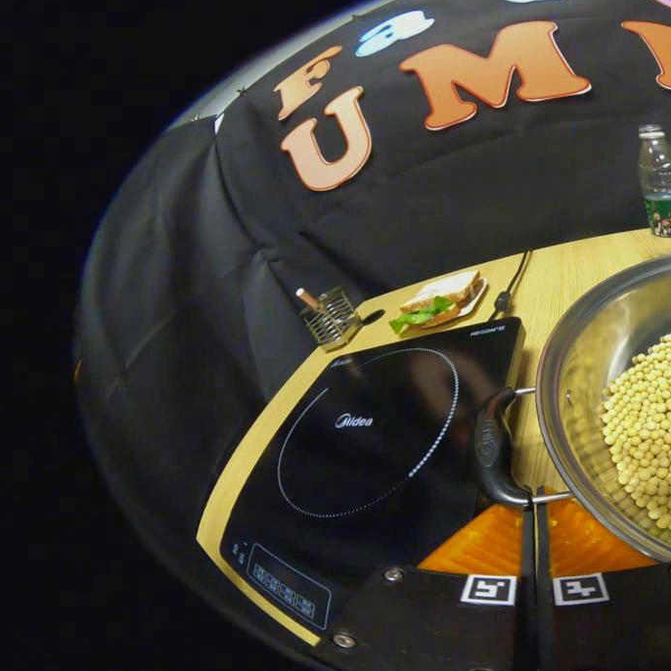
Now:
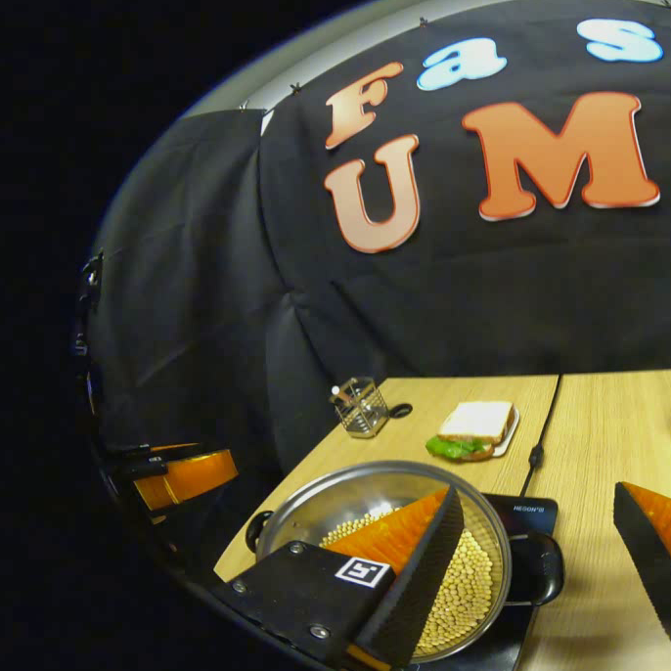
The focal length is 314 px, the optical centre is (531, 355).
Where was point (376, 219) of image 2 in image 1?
[332, 159]
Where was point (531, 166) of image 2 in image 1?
[467, 83]
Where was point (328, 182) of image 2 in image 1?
[284, 144]
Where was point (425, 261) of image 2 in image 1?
[382, 180]
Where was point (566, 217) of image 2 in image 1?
[507, 114]
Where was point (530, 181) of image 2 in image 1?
[468, 93]
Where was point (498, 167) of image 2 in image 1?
[437, 90]
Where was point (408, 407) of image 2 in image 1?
[380, 312]
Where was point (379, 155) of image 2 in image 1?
[328, 109]
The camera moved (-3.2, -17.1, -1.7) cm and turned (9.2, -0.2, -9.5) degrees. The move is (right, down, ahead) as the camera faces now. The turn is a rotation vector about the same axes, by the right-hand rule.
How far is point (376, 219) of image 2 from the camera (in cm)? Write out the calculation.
In image 1: (332, 159)
Lens distortion: too large to triangulate
Estimated depth ≈ 61.2 cm
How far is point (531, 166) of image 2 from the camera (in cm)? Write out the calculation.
In image 1: (467, 83)
Lens distortion: too large to triangulate
Estimated depth ≈ 50.2 cm
